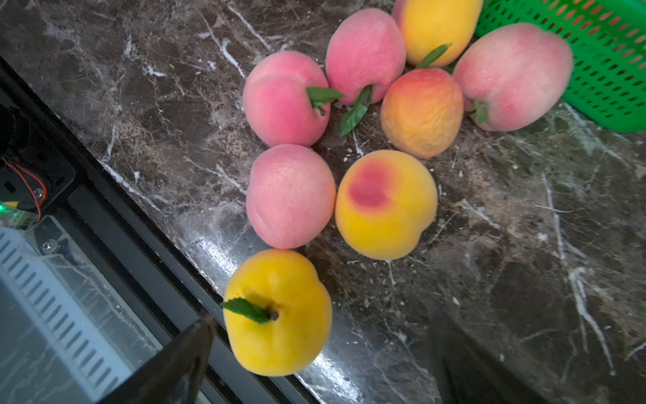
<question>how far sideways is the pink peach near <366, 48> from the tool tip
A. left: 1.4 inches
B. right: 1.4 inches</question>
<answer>B.</answer>
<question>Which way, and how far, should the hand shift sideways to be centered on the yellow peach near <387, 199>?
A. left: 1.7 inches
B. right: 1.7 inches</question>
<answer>B.</answer>
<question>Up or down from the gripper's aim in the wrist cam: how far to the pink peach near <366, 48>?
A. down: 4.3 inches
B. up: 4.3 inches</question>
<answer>B.</answer>
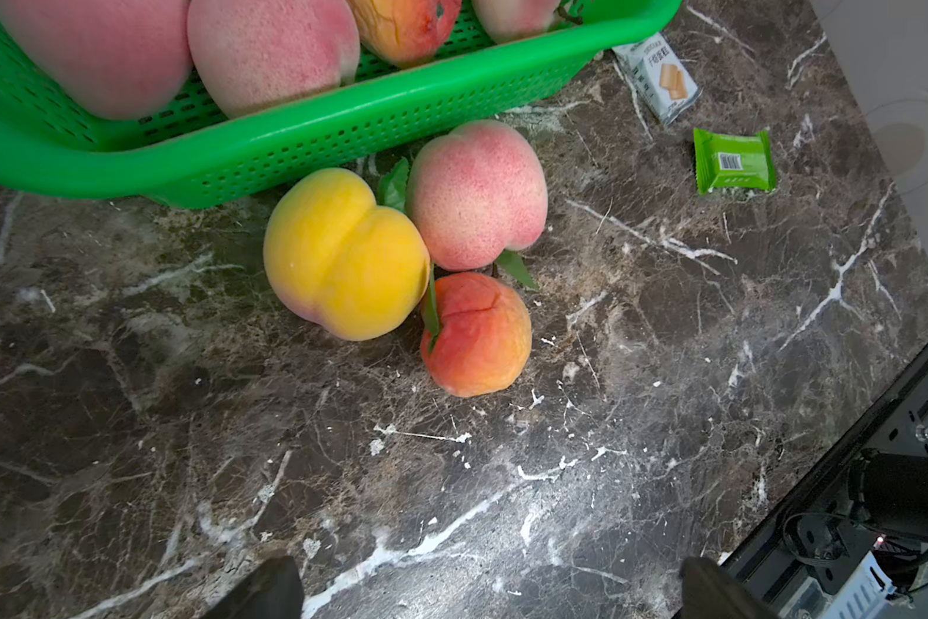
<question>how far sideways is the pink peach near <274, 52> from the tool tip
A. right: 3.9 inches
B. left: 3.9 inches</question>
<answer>B.</answer>
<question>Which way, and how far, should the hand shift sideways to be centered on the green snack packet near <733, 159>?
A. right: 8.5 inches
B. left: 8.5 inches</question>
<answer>A.</answer>
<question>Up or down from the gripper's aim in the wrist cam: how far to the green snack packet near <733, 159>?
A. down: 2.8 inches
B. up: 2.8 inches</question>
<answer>B.</answer>
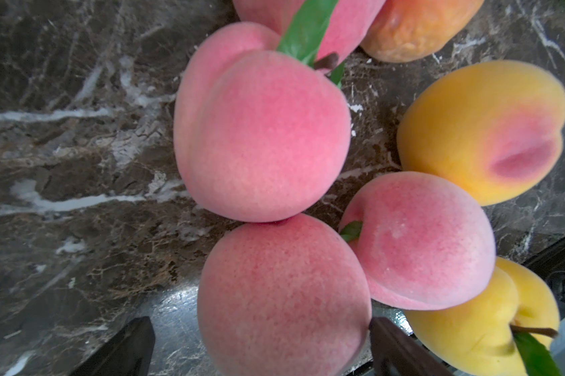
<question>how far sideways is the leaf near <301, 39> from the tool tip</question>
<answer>Right: 0.6 inches.</answer>
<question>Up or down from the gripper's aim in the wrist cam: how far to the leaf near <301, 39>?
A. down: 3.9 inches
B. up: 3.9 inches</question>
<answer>B.</answer>
